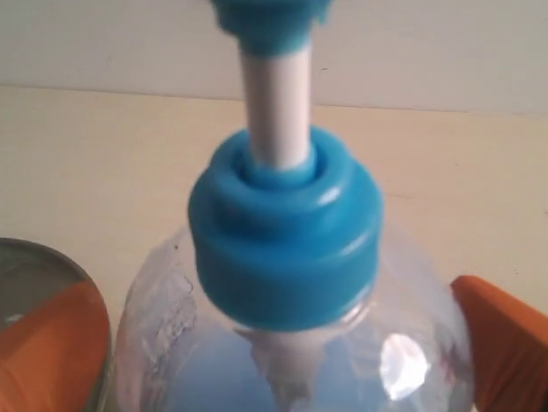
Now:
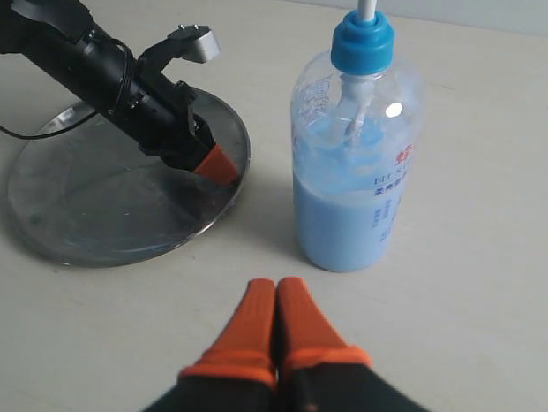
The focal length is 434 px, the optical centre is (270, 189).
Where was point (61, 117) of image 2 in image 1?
out of view
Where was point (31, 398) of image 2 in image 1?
out of view
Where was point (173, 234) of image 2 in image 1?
out of view
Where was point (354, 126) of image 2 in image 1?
out of view
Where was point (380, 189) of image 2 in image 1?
out of view
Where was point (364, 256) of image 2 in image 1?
out of view
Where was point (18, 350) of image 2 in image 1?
out of view
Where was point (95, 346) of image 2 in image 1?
out of view
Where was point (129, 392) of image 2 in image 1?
out of view
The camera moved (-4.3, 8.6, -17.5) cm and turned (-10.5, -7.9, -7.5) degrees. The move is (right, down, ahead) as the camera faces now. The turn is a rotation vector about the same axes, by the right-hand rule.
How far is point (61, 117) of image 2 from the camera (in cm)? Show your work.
In image 1: out of view, so can't triangulate
Depth by eye: about 52.0 cm
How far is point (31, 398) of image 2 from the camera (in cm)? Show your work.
In image 1: out of view, so can't triangulate
Depth by eye: about 34.3 cm
